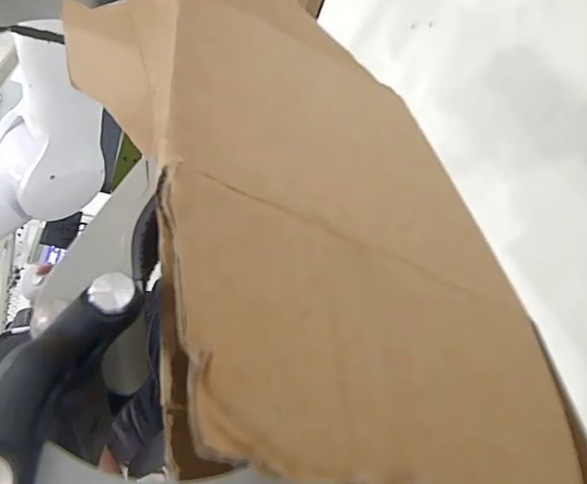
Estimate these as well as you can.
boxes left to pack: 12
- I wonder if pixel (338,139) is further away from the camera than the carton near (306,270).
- Yes.
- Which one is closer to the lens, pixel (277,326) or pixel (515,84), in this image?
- Pixel (277,326).
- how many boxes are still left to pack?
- there are 12 boxes left to pack.
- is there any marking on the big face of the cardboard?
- yes, a thin dark crease or line runs diagonally across it.
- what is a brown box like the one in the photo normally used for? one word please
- packaging
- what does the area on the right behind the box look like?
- it's a plain, whitish surface.
